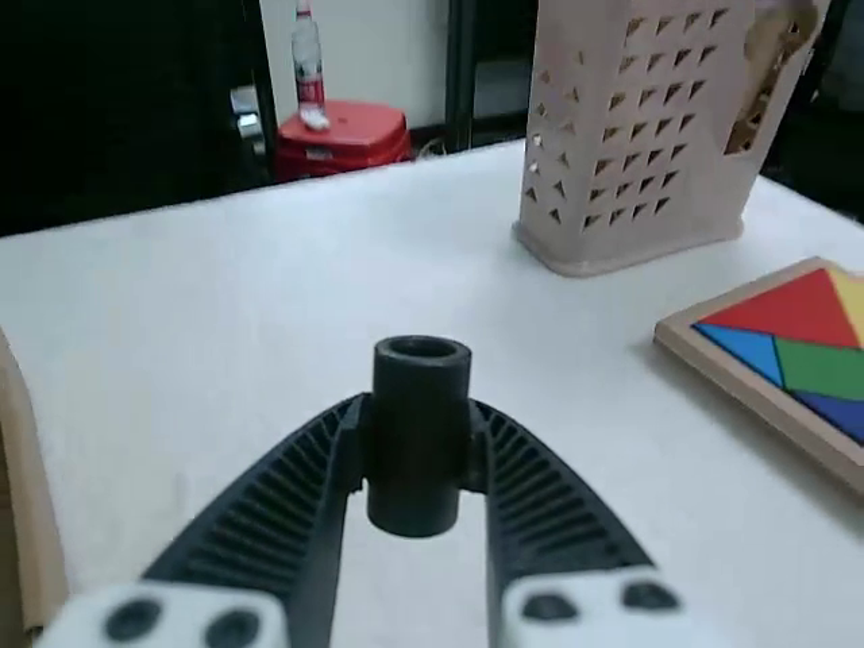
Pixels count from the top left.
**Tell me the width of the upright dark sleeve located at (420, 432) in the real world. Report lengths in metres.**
~0.021 m.

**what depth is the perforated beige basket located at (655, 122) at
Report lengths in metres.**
~0.300 m.

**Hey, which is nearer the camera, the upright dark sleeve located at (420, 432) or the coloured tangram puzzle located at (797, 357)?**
The upright dark sleeve.

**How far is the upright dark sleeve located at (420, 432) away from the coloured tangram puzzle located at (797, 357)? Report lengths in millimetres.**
~221 mm.

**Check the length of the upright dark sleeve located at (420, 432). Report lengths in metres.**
~0.041 m.

